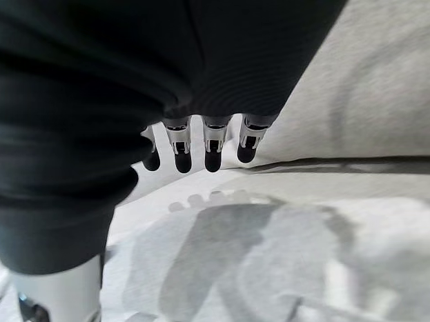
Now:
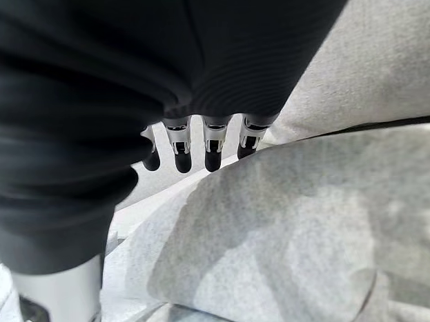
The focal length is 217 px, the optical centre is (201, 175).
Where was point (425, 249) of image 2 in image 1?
[348, 267]
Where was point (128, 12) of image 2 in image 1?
on the gripper
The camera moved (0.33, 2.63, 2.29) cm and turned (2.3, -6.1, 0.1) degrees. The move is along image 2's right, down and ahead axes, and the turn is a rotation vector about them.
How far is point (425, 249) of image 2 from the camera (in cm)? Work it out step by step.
Match in image 1: (348, 267)
Lens distortion: small
With the camera's turn undone = (348, 267) rotated by (-2.3, 6.1, -0.1) degrees = (388, 286)
Shift in x = 388 - 425 = -37 px
Pixels from centre = 388 - 201 = 187 px
Depth = (focal length · move right - pixels from centre · move ahead) / shift = (217 · 0.33 - 187 · 2.29) / (-37) = (71.61 - 428.23) / (-37) = -356.62 / (-37) = 9.6 cm
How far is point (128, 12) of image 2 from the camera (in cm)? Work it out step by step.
Match in image 1: it moves with the camera, so can't triangulate
Depth by eye ≈ 4.3 cm
